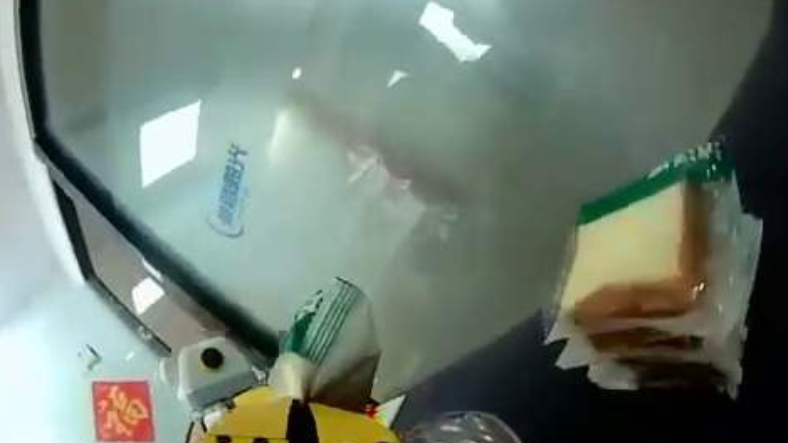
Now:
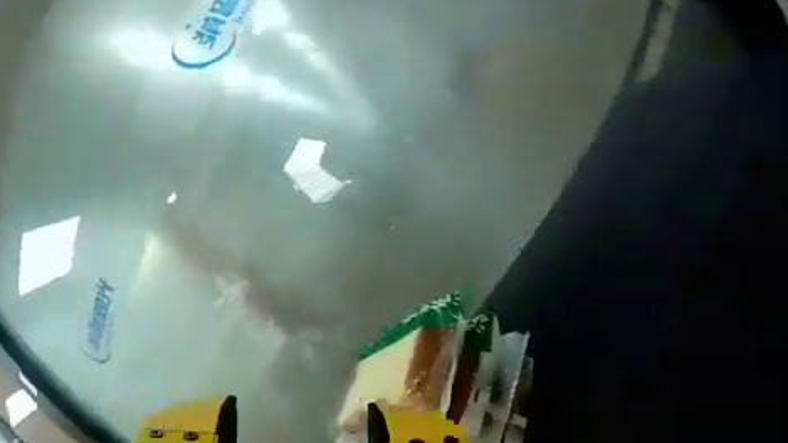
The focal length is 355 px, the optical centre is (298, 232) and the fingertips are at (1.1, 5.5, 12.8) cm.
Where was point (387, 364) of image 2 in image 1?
[631, 231]
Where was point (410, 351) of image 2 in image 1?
[676, 212]
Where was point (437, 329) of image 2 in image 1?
[699, 187]
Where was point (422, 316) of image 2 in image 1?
[679, 168]
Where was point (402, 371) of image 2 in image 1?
[665, 239]
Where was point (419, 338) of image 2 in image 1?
[682, 195]
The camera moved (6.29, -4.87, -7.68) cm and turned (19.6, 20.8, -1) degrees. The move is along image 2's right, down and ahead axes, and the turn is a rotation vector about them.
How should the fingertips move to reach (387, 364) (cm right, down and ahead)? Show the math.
Match in image 1: (631, 231)
Lens distortion: too large to triangulate
Depth: about 25.9 cm
Right of the camera: about 6.9 cm
Down from the camera: about 10.4 cm
Offset = (right, down, depth) - fingertips = (6.9, 10.4, 25.9) - (1.1, 5.5, 12.8) = (5.8, 4.9, 13.1) cm
If I closed now, would that point be between the fingertips? no
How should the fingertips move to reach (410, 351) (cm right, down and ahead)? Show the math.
Match in image 1: (676, 212)
Lens distortion: too large to triangulate
Depth: about 23.2 cm
Right of the camera: about 7.9 cm
Down from the camera: about 8.4 cm
Offset = (right, down, depth) - fingertips = (7.9, 8.4, 23.2) - (1.1, 5.5, 12.8) = (6.8, 2.9, 10.4) cm
If I closed now, would that point be between the fingertips? no
